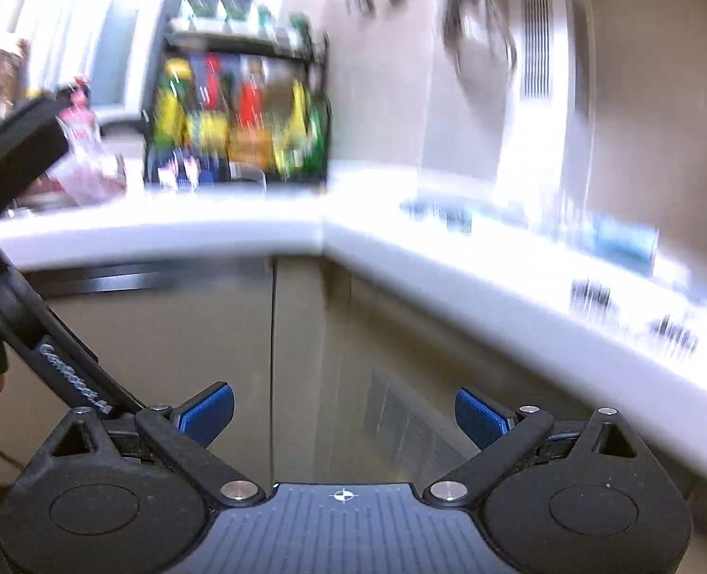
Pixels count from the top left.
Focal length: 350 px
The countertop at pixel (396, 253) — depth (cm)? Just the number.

28.5

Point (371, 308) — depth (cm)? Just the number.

36.2

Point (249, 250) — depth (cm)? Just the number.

36.2

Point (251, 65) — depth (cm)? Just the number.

69.8

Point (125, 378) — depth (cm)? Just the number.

34.0

